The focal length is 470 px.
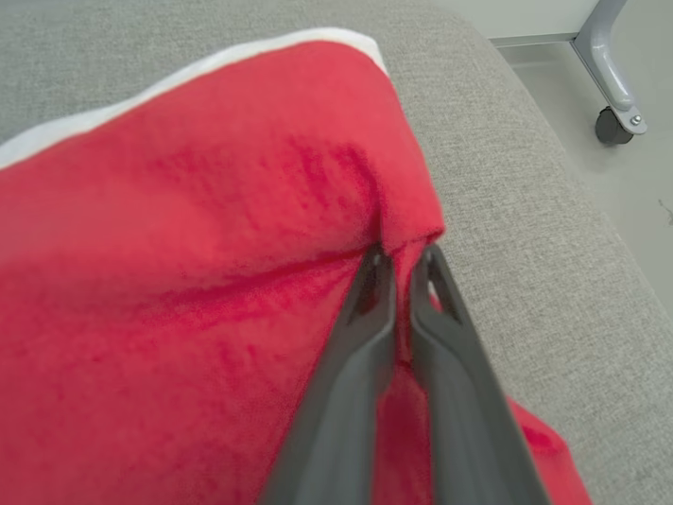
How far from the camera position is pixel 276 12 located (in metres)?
0.239

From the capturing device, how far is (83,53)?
20.2 cm

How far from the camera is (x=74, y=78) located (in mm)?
195

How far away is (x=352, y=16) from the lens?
25.0cm

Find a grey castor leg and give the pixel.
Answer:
(616, 105)

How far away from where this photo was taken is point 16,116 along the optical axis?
182 mm

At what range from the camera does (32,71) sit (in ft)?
0.637

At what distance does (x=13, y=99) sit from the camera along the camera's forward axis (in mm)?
185
